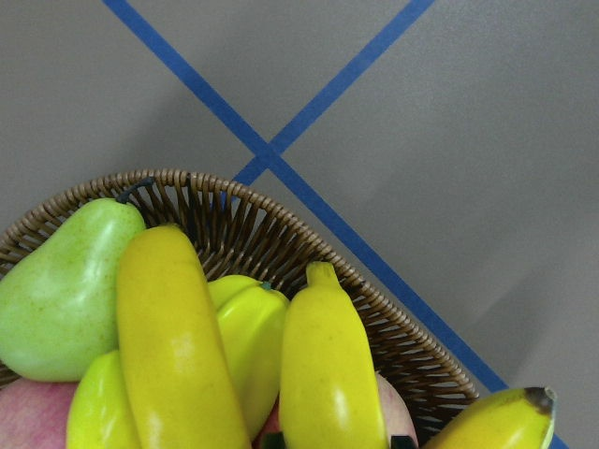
Is the basket located at x=272, y=235 at a shallower depth than pixel x=506, y=398? True or false?
False
What's farther from the viewpoint: pixel x=77, y=433 or pixel x=367, y=96?
Pixel x=367, y=96
Could you tell me how far apart the basket located at x=272, y=235 and pixel x=281, y=48 really are, in m?
0.112 metres
Could you estimate how far pixel x=281, y=48 is from the camera, in m?
0.253 metres
What depth would a depth sensor at the camera report for pixel x=327, y=328, in m?
0.152 metres
